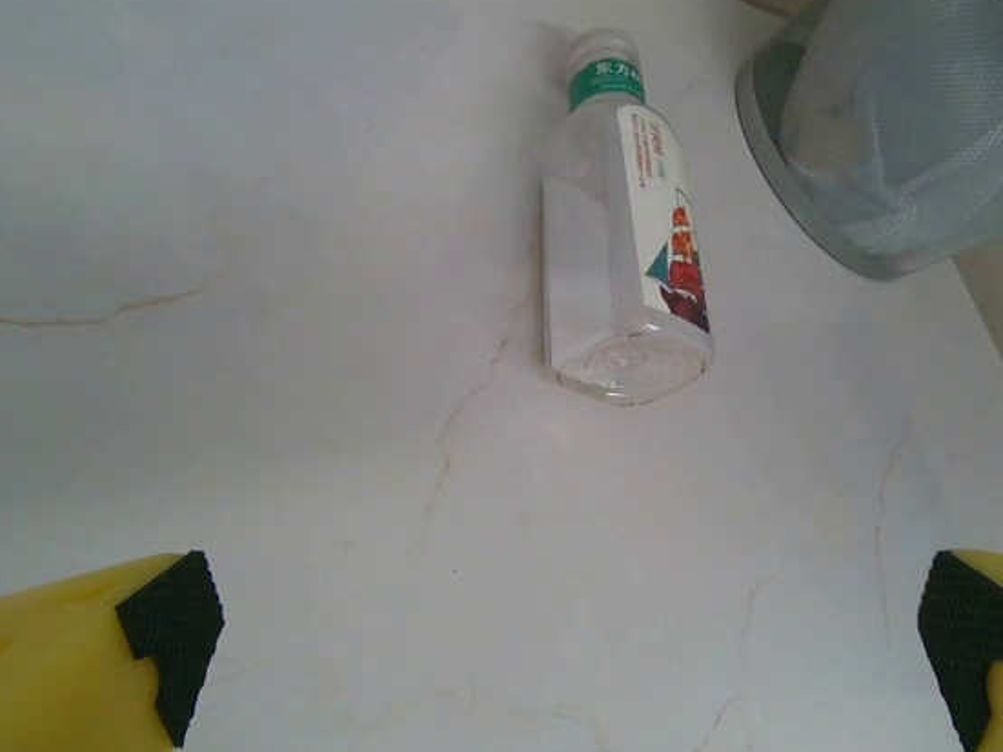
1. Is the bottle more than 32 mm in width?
Yep.
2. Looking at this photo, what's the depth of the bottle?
271 mm.
